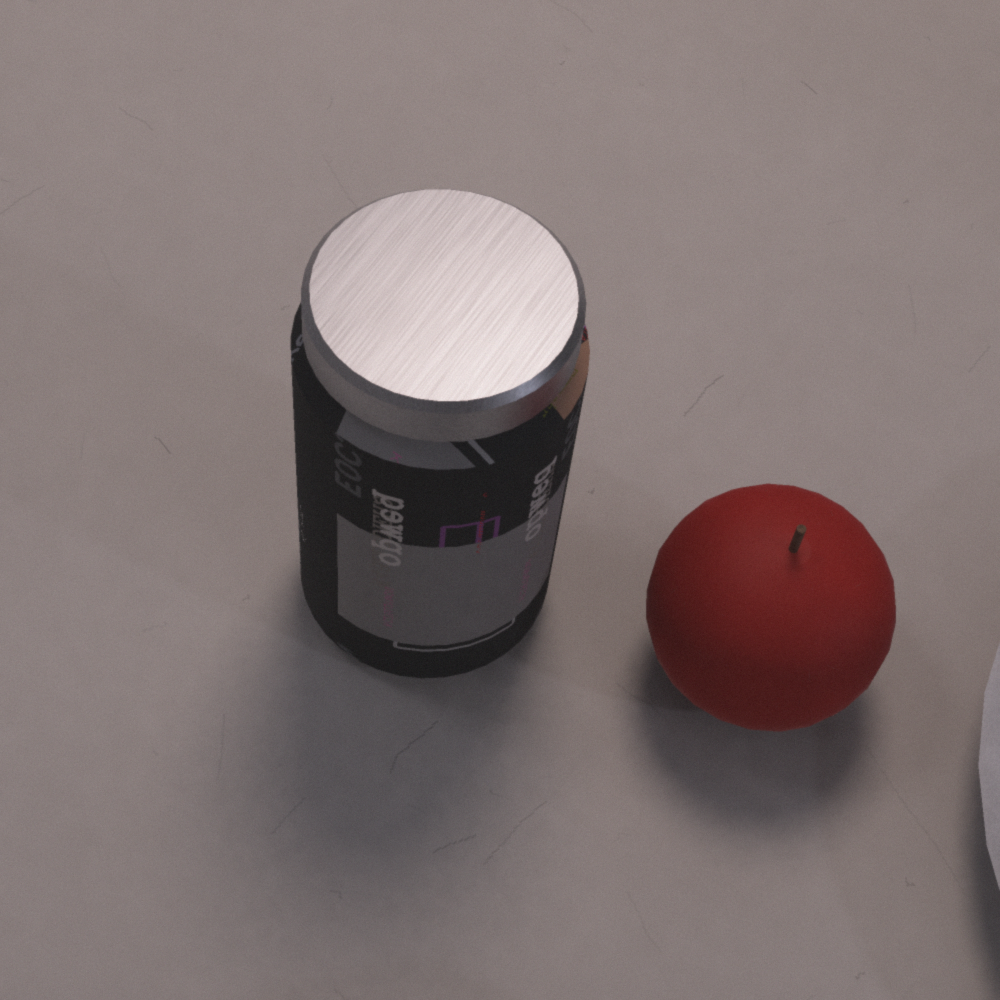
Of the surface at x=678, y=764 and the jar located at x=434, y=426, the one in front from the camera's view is the jar located at x=434, y=426.
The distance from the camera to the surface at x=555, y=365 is 408 millimetres.
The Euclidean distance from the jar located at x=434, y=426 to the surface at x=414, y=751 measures 126 millimetres.
